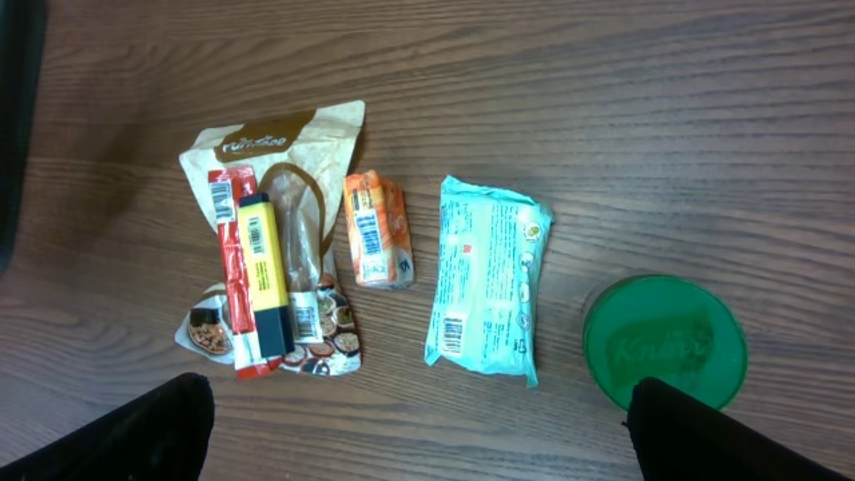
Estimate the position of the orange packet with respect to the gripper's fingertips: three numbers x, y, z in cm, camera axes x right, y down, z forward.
[-2.9, -4.2, 18.6]
